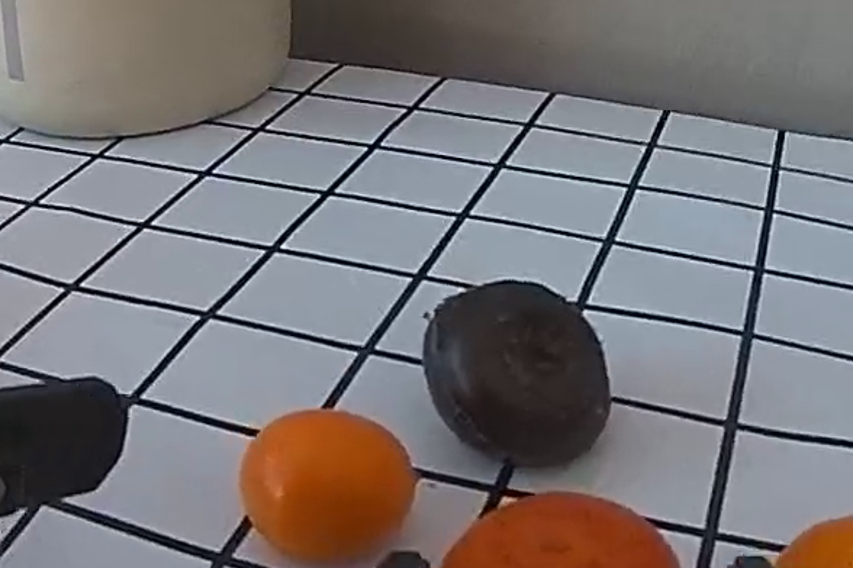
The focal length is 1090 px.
Input: Which direction, right or left, would a robot push the small orange fruit at (327, 480) to get it to the dark wrinkled fruit at (512, 362)?
Output: Right.
Input: Is the small orange fruit at (327, 480) too wide for the fingers, given they open to 5 centimetres? Write 1 for yes and 0 for no.
Output: 0
Input: Is the dark wrinkled fruit at (512, 362) more than 5.8 centimetres in width? Write 1 for yes and 0 for no.
Output: 0
Input: In the wrist camera image, which vertical direction is the small orange fruit at (327, 480) from the dark wrinkled fruit at (512, 362)? Reply with down or up.
Output: Down.
